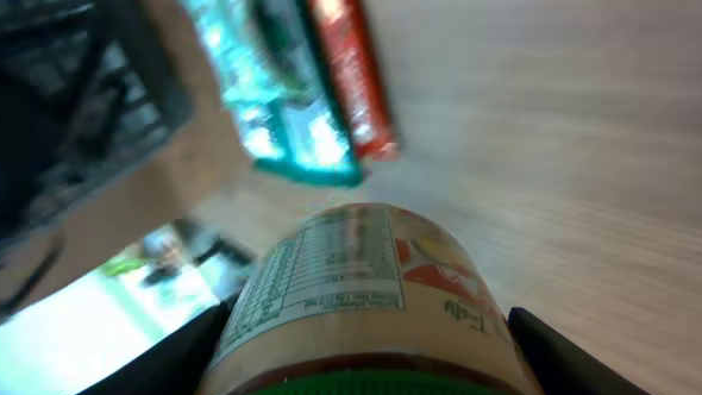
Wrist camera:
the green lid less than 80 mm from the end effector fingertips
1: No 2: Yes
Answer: 2: Yes
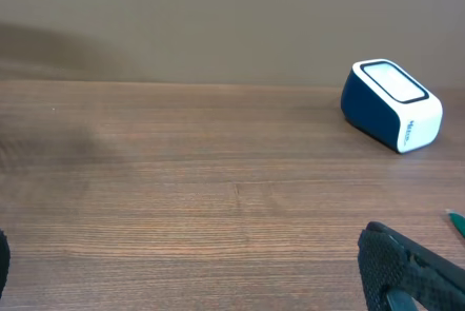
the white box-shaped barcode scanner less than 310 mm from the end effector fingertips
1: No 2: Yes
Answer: 1: No
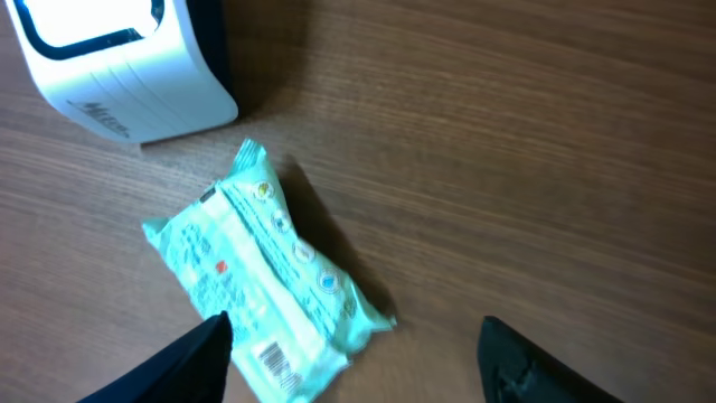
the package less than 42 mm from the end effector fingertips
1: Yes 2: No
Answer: 2: No
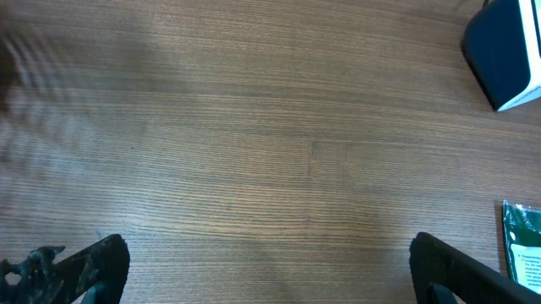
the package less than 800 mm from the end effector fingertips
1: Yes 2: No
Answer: 1: Yes
